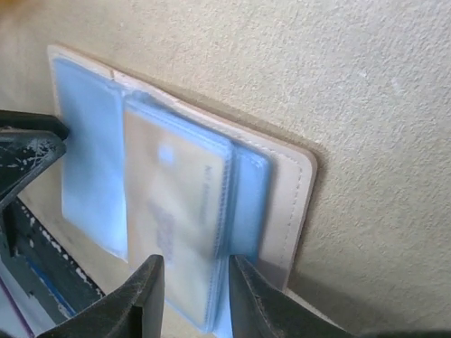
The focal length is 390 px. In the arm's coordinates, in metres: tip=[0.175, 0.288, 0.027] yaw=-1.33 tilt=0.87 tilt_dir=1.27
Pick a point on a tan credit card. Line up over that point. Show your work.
Tan credit card: at (175, 173)
Going straight down, the gripper lands at: (215, 251)
Error right in the picture ≈ -0.022 m
Error up in the picture ≈ 0.027 m
Picture right, in the arm's axes = (cos(yaw), sin(yaw)) = (cos(-1.33), sin(-1.33)) = (0.238, -0.971)
Picture up, in the arm's axes = (-sin(yaw), cos(yaw)) = (0.971, 0.238)
Move = error right × picture right + error up × picture up = -0.022 × (0.238, -0.971) + 0.027 × (0.971, 0.238) = (0.021, 0.028) m
Goal = tip + move = (0.175, 0.288) + (0.021, 0.028) = (0.196, 0.316) m
Distance to move = √(0.021² + 0.028²) = 0.035 m
Lined up already (within 0.02 m)? 0.035 ≥ 0.02, so no
